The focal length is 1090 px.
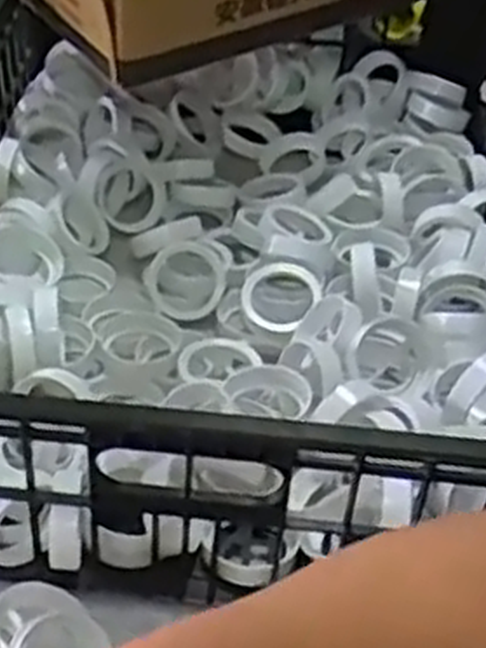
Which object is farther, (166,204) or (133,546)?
(166,204)

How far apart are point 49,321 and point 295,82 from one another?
40.2 centimetres

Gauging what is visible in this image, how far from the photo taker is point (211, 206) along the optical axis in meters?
0.881

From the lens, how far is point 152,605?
0.579 m

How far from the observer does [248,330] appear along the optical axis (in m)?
0.749

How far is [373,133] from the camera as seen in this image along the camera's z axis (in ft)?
3.211

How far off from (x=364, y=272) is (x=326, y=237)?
7.2cm

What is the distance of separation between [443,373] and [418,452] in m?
0.182

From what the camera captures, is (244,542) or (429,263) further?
(429,263)

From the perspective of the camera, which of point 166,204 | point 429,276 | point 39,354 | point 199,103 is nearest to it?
point 39,354

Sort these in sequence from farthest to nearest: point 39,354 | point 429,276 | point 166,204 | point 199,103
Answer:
point 199,103 > point 166,204 > point 429,276 > point 39,354

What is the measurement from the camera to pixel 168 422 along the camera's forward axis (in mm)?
505

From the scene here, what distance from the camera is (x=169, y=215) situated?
2.788 ft

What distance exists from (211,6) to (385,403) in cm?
31.9

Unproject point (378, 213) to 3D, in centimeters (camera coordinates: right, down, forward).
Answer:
(10.3, -8.4, 86.7)

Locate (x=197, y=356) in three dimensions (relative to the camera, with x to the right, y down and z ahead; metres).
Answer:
(-0.030, 0.021, 0.721)

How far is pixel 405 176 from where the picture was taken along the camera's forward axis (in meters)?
0.875

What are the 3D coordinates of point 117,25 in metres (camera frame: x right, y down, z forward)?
(-0.085, -0.198, 0.744)

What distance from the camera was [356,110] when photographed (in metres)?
0.986

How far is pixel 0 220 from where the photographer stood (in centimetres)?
76.7

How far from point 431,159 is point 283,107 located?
0.173 m

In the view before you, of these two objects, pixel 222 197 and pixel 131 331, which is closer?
pixel 131 331

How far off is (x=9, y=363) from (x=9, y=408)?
0.169 m
